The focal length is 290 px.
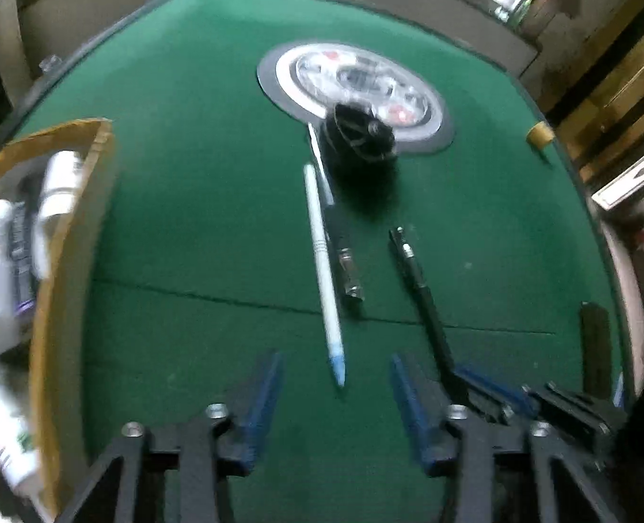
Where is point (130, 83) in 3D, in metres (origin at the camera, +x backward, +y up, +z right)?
(-0.211, 0.186, -0.199)

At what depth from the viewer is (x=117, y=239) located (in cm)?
15.1

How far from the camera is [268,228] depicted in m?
0.178

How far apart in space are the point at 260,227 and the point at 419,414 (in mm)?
139

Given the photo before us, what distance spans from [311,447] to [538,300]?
231 mm

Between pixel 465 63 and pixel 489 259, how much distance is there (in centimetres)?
47.8

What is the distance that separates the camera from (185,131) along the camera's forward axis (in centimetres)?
19.7

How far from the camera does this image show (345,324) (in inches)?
6.45

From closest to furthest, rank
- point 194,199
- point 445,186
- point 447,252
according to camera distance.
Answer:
point 194,199 → point 447,252 → point 445,186

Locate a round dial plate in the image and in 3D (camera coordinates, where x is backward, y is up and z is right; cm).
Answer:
(355, 82), at (-27.4, 19.6, 3.3)

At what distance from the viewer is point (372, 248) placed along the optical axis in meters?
0.190

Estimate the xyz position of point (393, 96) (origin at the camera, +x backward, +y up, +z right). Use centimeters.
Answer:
(-28.1, 18.5, 7.7)

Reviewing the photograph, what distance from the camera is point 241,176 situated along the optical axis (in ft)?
0.624

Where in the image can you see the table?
(188,142)

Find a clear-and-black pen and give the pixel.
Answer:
(343, 256)

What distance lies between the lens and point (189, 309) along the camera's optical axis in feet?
0.480

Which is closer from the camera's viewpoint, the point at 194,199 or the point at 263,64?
the point at 194,199

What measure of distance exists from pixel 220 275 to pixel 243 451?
0.110m

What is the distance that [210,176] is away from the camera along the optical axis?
0.606 feet

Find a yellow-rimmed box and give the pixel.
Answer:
(67,218)

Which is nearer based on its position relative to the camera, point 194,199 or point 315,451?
point 315,451
